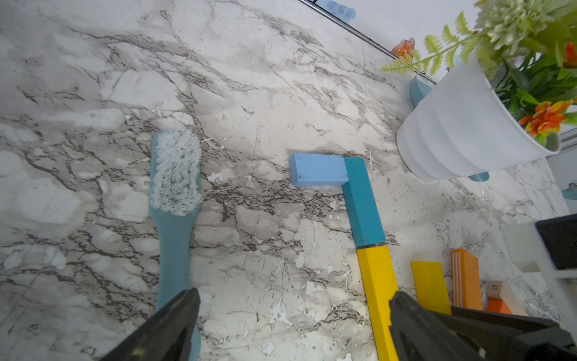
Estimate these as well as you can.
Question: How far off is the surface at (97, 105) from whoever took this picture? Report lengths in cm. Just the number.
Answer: 16.1

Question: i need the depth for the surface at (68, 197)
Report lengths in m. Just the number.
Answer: 0.136

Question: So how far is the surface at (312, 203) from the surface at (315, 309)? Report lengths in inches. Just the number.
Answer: 3.5

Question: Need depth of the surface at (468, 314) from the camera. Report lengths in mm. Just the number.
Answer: 182

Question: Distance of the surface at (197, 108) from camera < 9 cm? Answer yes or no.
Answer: No.

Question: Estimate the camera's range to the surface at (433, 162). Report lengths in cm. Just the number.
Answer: 25.1

